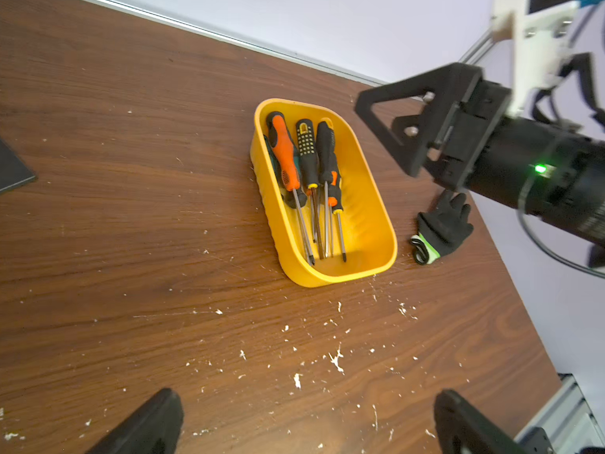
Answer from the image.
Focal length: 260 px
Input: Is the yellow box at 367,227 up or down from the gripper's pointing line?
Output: down
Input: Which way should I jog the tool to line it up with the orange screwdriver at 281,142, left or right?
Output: left
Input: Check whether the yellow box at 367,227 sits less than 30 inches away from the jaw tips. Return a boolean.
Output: true
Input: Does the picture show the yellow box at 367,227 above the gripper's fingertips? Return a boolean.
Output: true
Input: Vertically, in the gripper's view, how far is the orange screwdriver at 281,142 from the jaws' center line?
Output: 1.6 inches up
